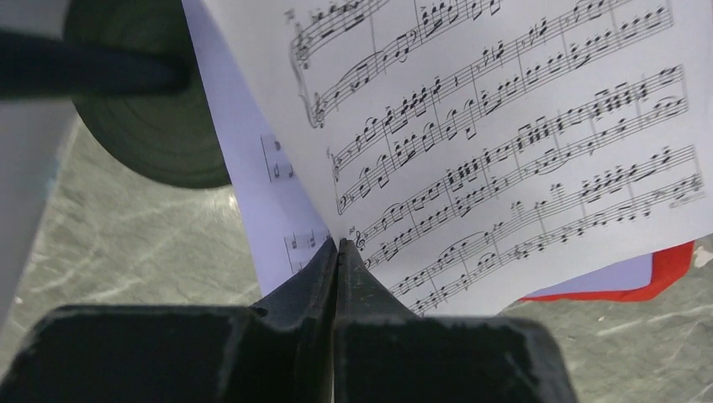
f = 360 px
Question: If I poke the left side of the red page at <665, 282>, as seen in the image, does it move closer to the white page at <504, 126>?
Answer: no

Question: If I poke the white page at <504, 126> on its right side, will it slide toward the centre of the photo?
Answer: yes

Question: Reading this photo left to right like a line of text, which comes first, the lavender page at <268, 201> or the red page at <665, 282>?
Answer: the lavender page

